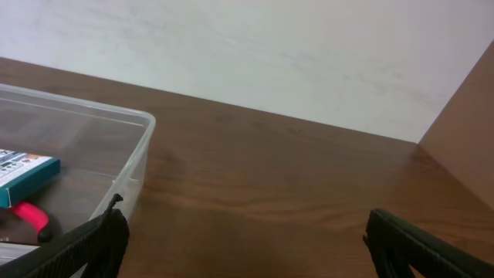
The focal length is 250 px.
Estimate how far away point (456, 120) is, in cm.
59.7
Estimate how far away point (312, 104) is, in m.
0.62
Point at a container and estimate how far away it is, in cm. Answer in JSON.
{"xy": [91, 133], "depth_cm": 29.9}
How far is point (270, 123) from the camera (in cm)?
57.6
